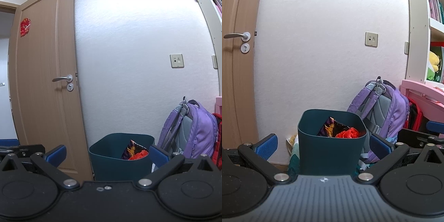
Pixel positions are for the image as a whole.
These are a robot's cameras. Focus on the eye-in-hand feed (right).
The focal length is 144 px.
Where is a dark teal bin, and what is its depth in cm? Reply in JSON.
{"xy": [331, 156], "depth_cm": 40.5}
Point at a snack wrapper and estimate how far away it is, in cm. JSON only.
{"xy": [332, 129], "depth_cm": 59.2}
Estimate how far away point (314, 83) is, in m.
0.838
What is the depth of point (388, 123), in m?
0.597
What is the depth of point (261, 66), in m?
0.775
